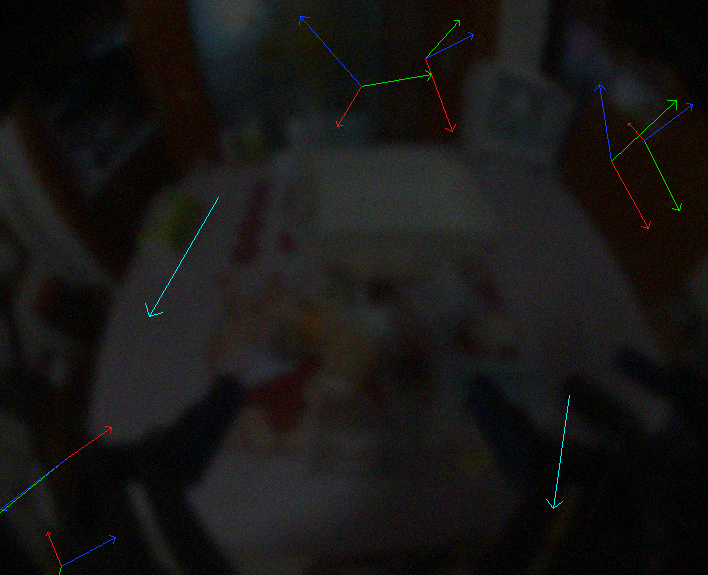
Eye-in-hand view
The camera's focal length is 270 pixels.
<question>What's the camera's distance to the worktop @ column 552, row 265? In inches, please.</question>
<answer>16.7 inches.</answer>
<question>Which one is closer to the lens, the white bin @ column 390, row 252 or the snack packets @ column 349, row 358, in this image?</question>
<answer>The snack packets.</answer>
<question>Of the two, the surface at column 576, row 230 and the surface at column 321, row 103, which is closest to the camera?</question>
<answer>The surface at column 576, row 230.</answer>
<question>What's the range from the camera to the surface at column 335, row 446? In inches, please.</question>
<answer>9.9 inches.</answer>
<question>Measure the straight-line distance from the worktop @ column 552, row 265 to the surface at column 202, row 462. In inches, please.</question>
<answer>22.9 inches.</answer>
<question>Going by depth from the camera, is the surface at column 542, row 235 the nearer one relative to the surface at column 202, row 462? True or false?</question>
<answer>False.</answer>
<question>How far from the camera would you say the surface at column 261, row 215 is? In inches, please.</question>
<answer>20.1 inches.</answer>
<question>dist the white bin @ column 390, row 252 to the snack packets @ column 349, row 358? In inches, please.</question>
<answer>6.7 inches.</answer>
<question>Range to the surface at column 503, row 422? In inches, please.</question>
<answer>2.9 inches.</answer>
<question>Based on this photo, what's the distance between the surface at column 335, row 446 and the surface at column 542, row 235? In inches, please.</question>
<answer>22.0 inches.</answer>
